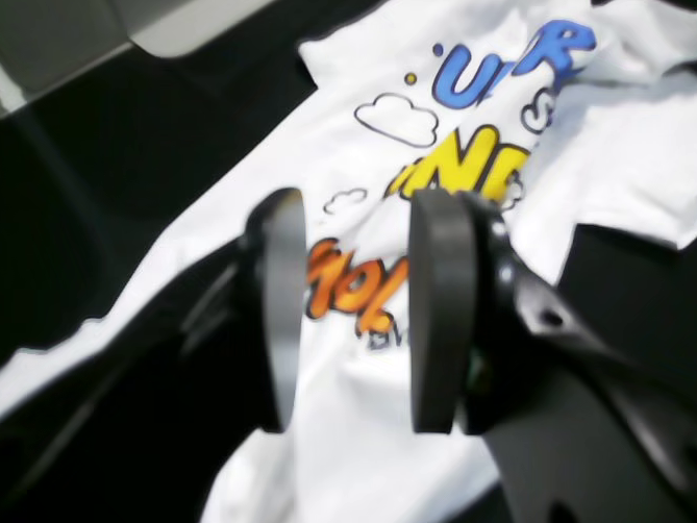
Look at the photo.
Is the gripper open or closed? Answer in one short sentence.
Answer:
The gripper is open.
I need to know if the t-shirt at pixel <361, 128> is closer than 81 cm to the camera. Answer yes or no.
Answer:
Yes.
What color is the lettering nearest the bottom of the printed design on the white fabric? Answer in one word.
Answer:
Orange
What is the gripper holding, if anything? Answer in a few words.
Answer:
Nothing
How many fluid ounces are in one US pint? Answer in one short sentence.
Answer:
There are 16 fluid ounces in one US pint.
